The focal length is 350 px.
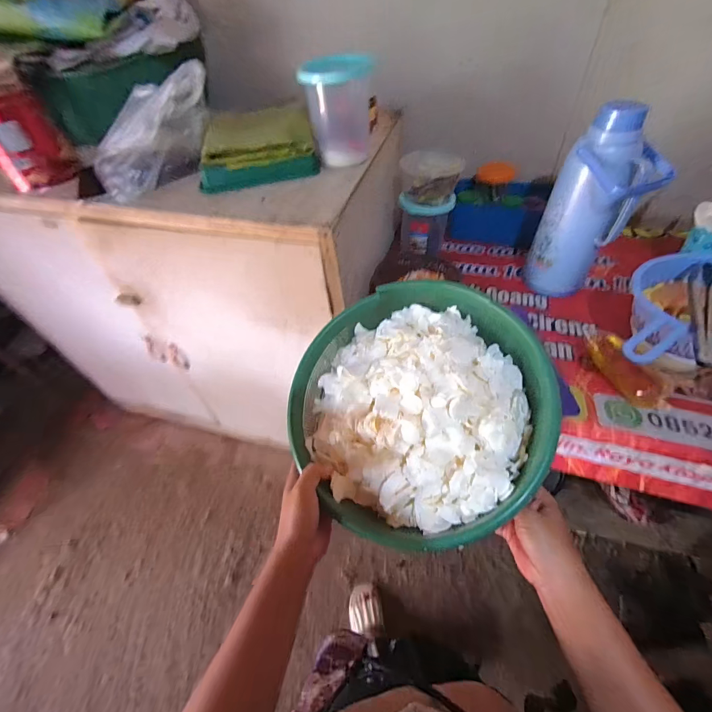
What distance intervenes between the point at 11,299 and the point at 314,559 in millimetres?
1498

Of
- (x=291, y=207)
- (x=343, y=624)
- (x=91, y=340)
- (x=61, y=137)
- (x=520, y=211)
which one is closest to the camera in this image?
(x=291, y=207)

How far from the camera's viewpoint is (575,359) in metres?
0.702

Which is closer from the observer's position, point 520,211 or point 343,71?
point 343,71

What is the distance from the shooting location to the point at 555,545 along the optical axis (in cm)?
35.8

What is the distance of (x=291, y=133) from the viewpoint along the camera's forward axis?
0.699 metres

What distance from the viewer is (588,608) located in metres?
0.328

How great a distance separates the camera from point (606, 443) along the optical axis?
0.613m

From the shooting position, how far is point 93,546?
51.99 inches

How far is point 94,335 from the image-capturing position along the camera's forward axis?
1474 mm

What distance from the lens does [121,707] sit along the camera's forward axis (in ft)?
3.348

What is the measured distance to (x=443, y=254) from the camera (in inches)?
37.17

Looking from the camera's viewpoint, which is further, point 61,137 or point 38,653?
point 38,653

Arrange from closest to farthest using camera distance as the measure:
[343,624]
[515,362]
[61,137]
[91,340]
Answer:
[515,362], [61,137], [343,624], [91,340]

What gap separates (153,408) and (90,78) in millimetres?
1230

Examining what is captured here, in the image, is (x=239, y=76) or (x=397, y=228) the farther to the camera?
(x=239, y=76)

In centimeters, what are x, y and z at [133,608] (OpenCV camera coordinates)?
(-73.8, 84.0, 117.7)

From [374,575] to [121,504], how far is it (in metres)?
1.039

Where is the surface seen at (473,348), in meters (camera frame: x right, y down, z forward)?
(0.148, -0.010, 0.445)

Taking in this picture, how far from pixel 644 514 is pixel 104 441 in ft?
6.733

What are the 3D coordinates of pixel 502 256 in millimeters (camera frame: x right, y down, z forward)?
(398, -269, 961)

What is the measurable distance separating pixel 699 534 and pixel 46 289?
2.284m

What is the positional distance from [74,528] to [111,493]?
163mm
